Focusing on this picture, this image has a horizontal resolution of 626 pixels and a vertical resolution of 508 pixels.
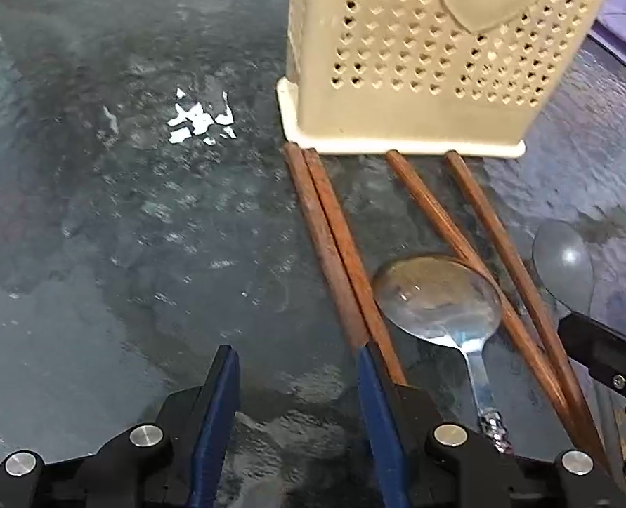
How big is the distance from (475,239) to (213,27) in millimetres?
221

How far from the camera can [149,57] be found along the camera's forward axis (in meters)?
0.235

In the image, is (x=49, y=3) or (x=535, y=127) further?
(x=49, y=3)

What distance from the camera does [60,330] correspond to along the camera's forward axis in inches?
5.24

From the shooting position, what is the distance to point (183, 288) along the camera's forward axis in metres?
0.150

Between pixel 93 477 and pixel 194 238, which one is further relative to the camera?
pixel 194 238

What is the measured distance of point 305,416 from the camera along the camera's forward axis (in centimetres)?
13.0

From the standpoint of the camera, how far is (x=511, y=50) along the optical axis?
159 mm

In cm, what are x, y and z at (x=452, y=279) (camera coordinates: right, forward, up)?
(5.3, 15.7, -1.0)

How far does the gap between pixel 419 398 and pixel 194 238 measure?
0.106 metres

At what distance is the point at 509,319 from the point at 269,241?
0.098 metres

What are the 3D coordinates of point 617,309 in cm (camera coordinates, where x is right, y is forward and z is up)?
(14.7, 16.9, -2.7)

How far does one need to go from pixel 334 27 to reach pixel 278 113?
0.246 feet

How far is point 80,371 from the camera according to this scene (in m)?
0.127

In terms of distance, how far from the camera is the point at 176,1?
289 mm

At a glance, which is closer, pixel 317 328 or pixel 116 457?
pixel 116 457

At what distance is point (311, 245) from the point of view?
0.168m
